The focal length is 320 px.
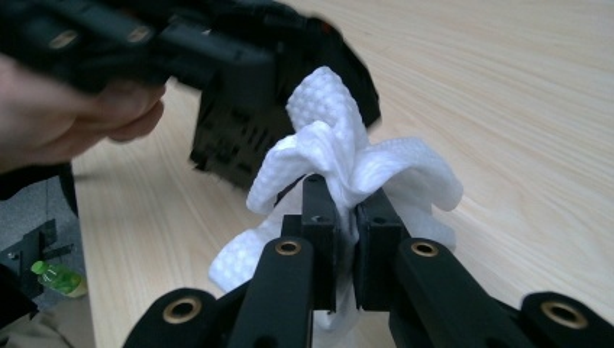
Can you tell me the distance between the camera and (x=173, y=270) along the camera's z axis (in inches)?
8.01

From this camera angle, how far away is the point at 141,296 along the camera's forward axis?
0.195m

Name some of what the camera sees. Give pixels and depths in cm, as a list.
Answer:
- wet wipe (341, 167): 9.0 cm

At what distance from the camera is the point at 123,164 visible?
29.3 cm

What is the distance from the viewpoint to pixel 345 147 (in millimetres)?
95

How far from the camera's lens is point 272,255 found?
2.59 inches

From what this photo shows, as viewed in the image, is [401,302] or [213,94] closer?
[401,302]

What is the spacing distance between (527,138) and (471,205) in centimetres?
7.3

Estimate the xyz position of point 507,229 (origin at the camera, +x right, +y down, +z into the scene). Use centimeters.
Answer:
(11.3, 3.1, 17.6)

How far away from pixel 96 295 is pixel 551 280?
0.263 m

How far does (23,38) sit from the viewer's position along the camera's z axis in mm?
102

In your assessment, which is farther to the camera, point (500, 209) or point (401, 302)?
point (500, 209)

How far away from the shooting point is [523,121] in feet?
0.749

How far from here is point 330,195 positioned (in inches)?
3.47

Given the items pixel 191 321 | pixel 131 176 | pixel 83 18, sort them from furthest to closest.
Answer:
1. pixel 131 176
2. pixel 83 18
3. pixel 191 321

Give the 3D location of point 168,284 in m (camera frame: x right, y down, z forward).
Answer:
(-0.087, 0.070, 0.196)

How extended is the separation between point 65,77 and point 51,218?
5.068ft

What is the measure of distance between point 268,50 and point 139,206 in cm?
18.2
